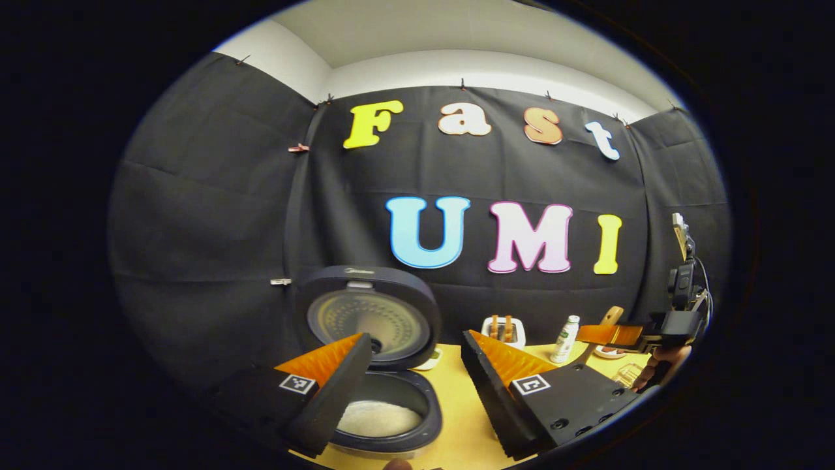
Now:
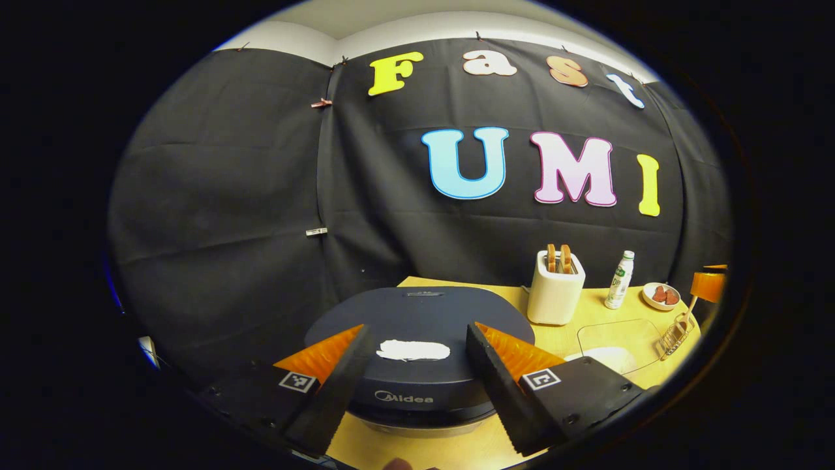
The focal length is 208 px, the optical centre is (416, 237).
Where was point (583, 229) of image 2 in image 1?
[534, 294]
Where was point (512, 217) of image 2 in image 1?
[465, 285]
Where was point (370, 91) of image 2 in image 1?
[345, 143]
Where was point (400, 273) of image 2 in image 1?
hidden
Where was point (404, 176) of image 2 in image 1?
[366, 239]
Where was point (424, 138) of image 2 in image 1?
[388, 204]
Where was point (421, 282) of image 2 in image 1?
hidden
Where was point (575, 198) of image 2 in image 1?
[528, 267]
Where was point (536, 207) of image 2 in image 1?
[489, 277]
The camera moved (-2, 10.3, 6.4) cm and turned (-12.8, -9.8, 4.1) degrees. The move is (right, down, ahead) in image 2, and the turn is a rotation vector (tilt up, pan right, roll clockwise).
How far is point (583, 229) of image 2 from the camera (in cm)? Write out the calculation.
Same point in image 1: (534, 294)
Lens distortion: too large to triangulate
Estimated depth ~ 60.2 cm
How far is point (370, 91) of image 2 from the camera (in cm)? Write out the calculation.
Same point in image 1: (345, 143)
Lens distortion: too large to triangulate
Estimated depth ~ 74.7 cm
